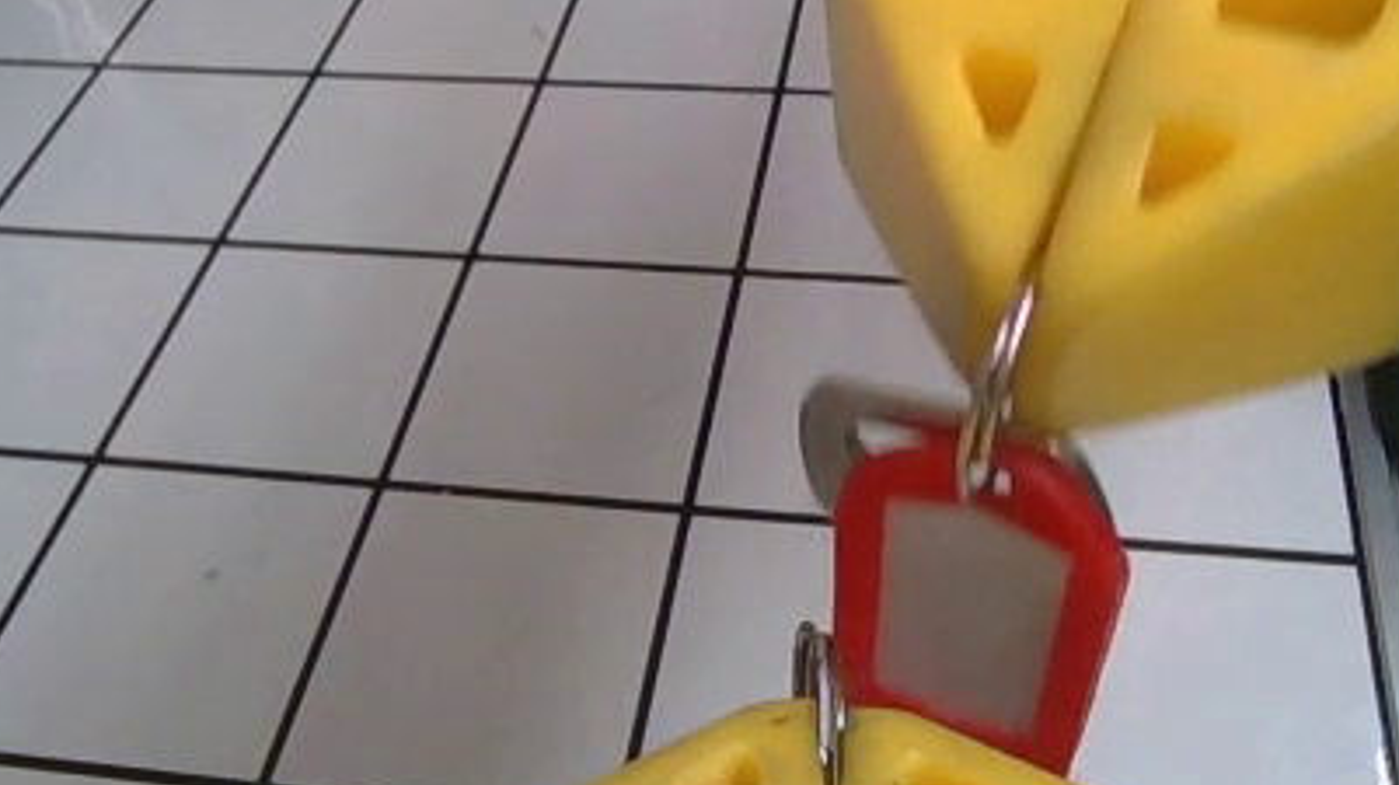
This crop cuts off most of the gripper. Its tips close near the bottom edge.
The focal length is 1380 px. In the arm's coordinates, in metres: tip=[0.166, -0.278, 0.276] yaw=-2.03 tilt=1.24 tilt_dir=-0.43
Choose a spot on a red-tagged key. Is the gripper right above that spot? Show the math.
Red-tagged key: pixel (978, 605)
Spot straight below the gripper: below the picture
Gap right in the picture ≈ 0.011 m
Gap up in the picture ≈ 0.013 m
Picture right, in the arm's axes = (cos(yaw), sin(yaw)) = (cos(-2.03), sin(-2.03)) = (-0.443, -0.896)
Picture up, in the arm's axes = (-sin(yaw), cos(yaw)) = (0.896, -0.443)
Move = gap right × picture right + gap up × picture up = 0.011 × (-0.443, -0.896) + 0.013 × (0.896, -0.443) = (0.007, -0.016) m
Target = tip + move = (0.166, -0.278) + (0.007, -0.016) = (0.173, -0.294) m
Distance to move = √(0.007² + (-0.016)²) = 0.017 m
Lined up (within 0.02 m)? 0.017 < 0.02, so yes
